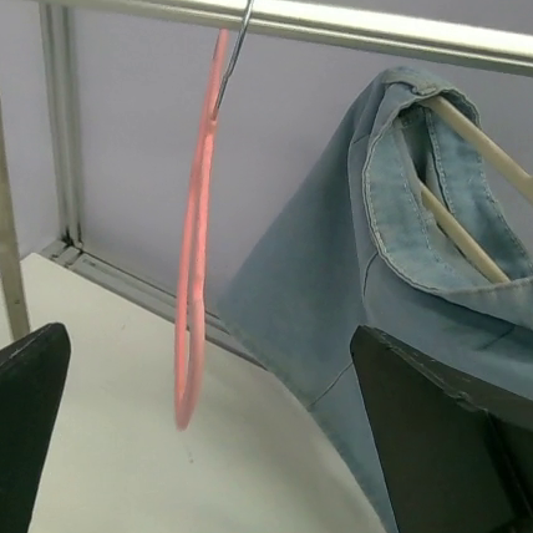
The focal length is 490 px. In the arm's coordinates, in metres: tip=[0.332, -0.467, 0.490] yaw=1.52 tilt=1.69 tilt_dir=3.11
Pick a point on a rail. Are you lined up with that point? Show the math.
Rail: pixel (381, 24)
Going straight down, the gripper lands: below the picture
Error right in the picture: about 0.077 m
Error up in the picture: about 0.178 m
Picture right, in the arm's axes = (cos(yaw), sin(yaw)) = (cos(1.52), sin(1.52)) = (0.051, 0.999)
Picture up, in the arm's axes = (-sin(yaw), cos(yaw)) = (-0.999, 0.051)
Move = error right * picture right + error up * picture up = 0.077 * (0.051, 0.999) + 0.178 * (-0.999, 0.051) = (-0.174, 0.086) m
New position = tip + move = (0.332, -0.467) + (-0.174, 0.086) = (0.158, -0.381) m
Length of the move = sqrt((-0.174)^2 + 0.086^2) = 0.194 m
Lined up (within 0.02 m)? 0.194 >= 0.02, so no
